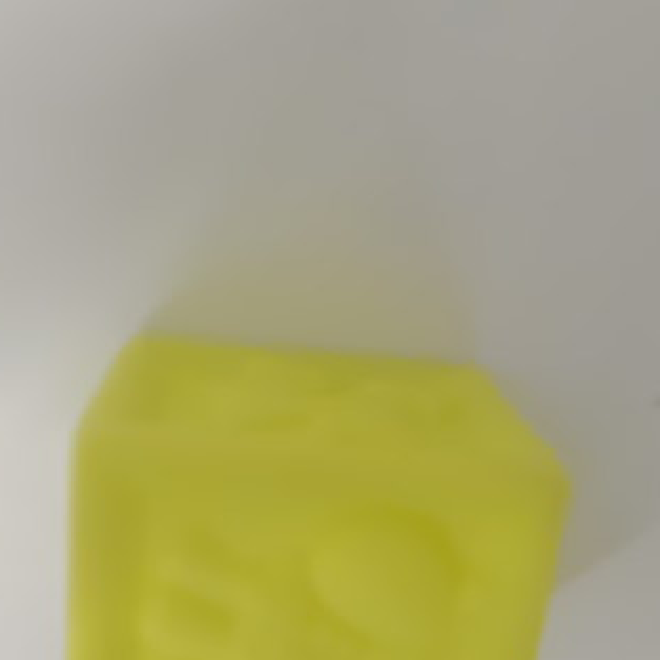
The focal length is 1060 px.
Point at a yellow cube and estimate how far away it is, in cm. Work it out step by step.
Location: (316, 534)
Edge pixels: (72, 593), (541, 629)
Size in pixels = √((541 - 72)² + (629 - 593)²) = 470 px
True size ≈ 5.1 cm
Distance = focal length × true size / size in pixels = 1060 × 5.1 / 470 = 11.5 cm
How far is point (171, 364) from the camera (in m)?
0.147
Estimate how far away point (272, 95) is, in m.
0.152
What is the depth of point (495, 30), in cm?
15.0
